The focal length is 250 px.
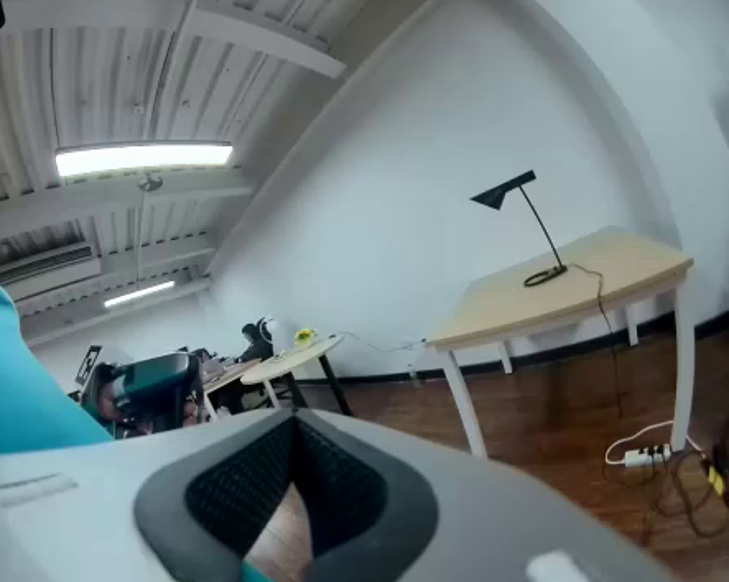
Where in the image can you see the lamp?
[497, 194]

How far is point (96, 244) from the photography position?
2.39 m

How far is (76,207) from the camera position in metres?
1.39

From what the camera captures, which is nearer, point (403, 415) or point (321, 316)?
point (403, 415)

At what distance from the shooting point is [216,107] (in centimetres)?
196.6

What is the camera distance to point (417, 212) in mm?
2269

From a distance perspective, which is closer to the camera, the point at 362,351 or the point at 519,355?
the point at 519,355

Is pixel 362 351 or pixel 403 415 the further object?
pixel 362 351

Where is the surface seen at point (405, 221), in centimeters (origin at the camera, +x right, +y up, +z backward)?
(40.0, 65.5, -234.5)

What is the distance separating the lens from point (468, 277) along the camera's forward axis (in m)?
2.17

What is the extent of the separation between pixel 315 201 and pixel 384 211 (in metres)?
0.94

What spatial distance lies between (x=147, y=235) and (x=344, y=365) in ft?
12.97

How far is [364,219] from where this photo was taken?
2.58 m

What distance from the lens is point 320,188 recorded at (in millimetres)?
2773

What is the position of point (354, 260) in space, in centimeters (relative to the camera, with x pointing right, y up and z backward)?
(-10.4, 33.9, -276.8)

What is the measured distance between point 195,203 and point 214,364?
2621 mm

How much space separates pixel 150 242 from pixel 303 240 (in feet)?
10.11

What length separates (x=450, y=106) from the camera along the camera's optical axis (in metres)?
1.80
